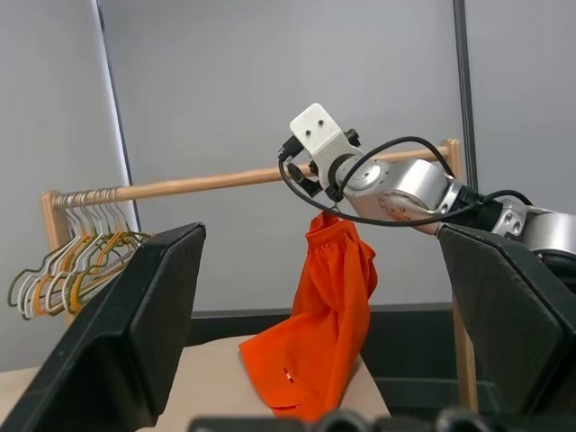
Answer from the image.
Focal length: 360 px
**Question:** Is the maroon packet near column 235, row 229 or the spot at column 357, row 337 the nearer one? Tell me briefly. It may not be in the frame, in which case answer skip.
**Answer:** skip

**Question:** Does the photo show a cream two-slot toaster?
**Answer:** no

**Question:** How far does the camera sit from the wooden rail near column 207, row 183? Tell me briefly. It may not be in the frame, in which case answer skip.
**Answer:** The wooden rail near column 207, row 183 lies at roughly 66.6 cm from the camera.

